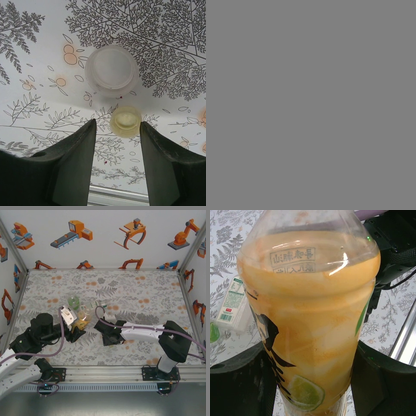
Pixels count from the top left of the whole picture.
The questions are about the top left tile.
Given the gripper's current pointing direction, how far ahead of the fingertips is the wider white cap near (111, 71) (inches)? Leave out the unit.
1.0
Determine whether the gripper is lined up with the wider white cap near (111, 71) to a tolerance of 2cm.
no
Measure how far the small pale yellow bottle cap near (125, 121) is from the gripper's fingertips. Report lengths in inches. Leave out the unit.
0.5
